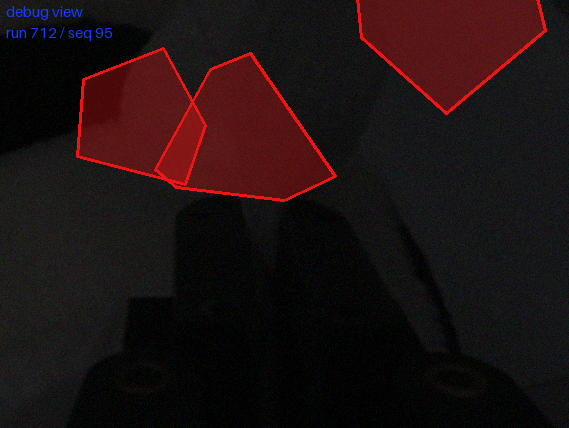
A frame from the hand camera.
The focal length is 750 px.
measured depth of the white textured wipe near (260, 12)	4 inches
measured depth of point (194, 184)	4 inches
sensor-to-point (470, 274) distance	10 inches
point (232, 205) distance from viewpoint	4 inches
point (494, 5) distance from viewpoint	12 inches
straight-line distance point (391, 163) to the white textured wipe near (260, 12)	7 inches
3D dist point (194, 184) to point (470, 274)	6 inches
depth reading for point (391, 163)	10 inches
